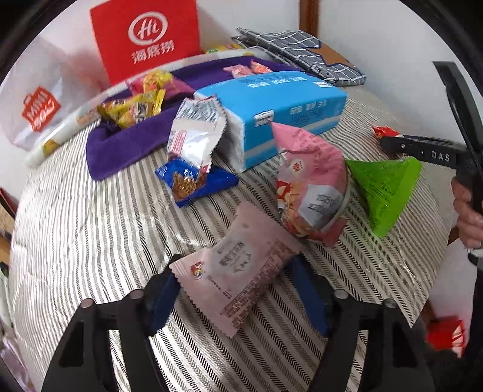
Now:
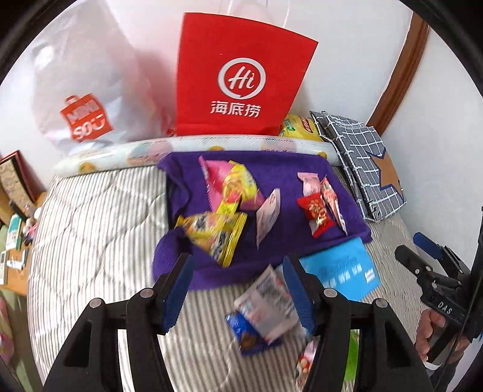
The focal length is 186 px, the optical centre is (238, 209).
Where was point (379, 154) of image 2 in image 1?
[315, 45]
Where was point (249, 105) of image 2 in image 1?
[163, 44]
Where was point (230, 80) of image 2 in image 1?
[139, 33]
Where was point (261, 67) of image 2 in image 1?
[159, 13]
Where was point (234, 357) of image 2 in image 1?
[171, 217]
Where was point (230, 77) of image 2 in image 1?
[138, 31]
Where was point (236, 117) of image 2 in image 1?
[156, 57]
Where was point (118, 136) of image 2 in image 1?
[67, 110]
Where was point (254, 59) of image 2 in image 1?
[151, 11]
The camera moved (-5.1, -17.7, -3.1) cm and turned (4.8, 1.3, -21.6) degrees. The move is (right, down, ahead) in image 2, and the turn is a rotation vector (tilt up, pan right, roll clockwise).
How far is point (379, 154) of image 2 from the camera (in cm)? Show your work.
In image 1: (315, 45)
Lens distortion: too large to triangulate
Estimated depth ~ 43.9 cm
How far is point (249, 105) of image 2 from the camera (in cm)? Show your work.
In image 1: (163, 44)
Lens distortion: too large to triangulate
Estimated depth ~ 31.6 cm
